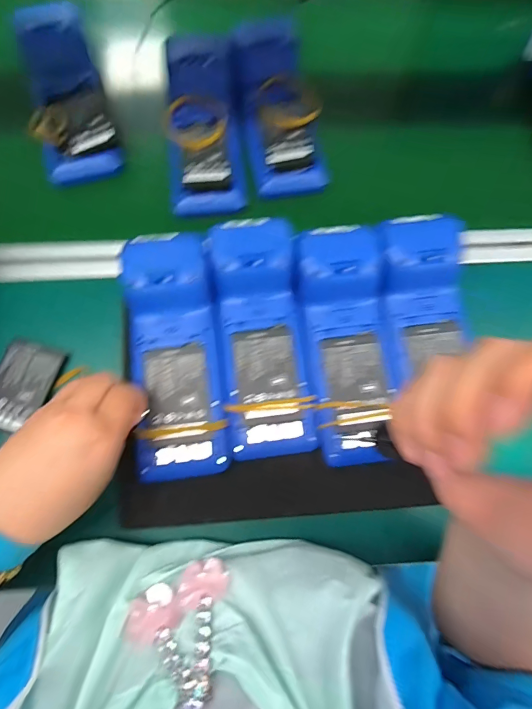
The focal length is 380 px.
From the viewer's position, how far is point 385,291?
371 millimetres

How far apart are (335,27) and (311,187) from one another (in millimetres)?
387

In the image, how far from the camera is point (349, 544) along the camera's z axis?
336mm

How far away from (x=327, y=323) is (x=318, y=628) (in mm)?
244

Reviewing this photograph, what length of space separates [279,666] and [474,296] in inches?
16.07

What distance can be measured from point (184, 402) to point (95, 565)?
0.460 feet

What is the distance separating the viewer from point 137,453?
1.111ft

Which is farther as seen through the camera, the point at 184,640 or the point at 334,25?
the point at 334,25

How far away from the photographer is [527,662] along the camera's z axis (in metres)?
0.240

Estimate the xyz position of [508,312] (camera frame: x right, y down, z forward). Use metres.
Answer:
(0.271, -0.047, 0.422)

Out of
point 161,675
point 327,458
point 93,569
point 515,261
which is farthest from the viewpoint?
point 515,261

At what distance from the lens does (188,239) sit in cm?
36.5

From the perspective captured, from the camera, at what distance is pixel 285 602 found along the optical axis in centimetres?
24.6

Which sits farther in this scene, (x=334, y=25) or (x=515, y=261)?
(x=334, y=25)

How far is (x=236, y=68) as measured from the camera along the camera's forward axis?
0.449 m

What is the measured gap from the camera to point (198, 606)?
0.260 metres

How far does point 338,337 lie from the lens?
1.200ft

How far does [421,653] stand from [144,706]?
17.3 centimetres

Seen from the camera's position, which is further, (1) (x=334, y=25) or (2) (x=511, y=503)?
(1) (x=334, y=25)

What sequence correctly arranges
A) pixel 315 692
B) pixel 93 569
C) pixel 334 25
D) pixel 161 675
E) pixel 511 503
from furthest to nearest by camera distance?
pixel 334 25
pixel 93 569
pixel 161 675
pixel 315 692
pixel 511 503

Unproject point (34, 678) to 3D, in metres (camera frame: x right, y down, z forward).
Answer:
(-0.131, 0.184, 0.215)

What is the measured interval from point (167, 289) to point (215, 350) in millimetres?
71

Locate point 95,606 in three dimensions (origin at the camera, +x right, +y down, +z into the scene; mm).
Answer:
(-115, 170, 255)
